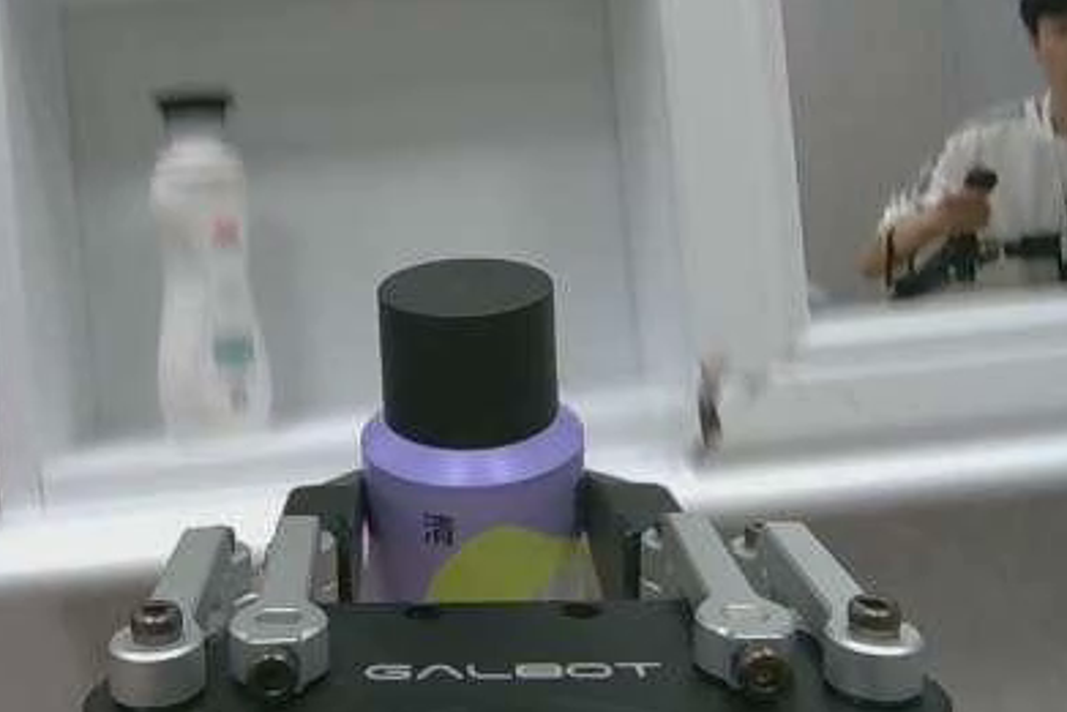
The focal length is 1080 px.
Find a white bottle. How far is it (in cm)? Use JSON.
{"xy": [214, 383], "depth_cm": 42.5}
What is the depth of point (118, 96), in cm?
52.2
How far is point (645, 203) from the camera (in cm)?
47.1
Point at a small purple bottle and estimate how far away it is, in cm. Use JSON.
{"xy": [468, 446], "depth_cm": 19.7}
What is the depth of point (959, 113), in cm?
48.4
